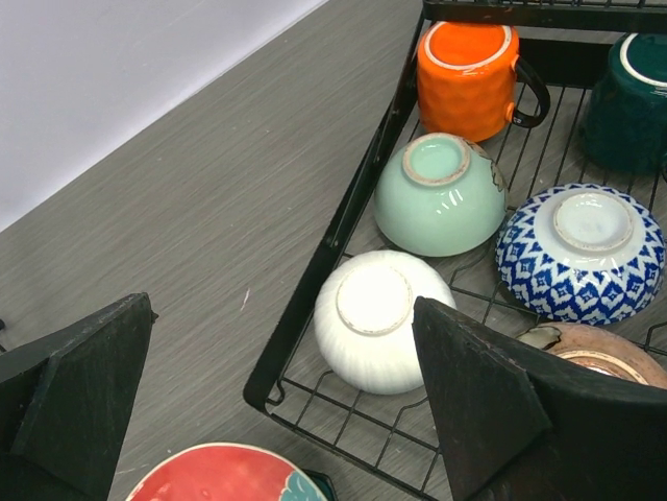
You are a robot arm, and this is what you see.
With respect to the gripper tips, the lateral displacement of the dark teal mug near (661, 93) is 25.8 cm right.
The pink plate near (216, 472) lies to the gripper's left.
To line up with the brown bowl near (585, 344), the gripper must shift right.
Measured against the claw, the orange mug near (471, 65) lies right.
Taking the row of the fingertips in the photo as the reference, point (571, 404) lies below it.
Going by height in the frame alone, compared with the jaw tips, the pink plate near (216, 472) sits lower.
